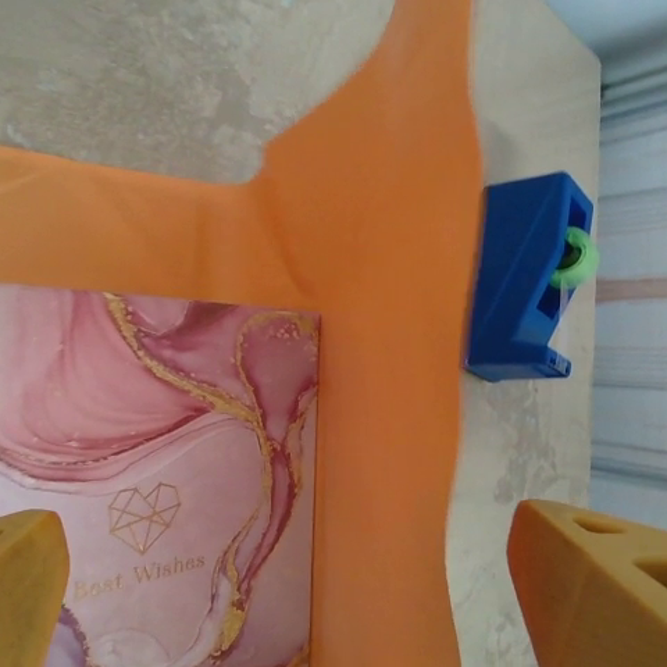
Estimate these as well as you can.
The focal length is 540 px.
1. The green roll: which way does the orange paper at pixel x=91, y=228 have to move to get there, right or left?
right
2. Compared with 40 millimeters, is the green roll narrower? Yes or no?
yes
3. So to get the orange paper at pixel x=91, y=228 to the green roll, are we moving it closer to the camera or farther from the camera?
farther
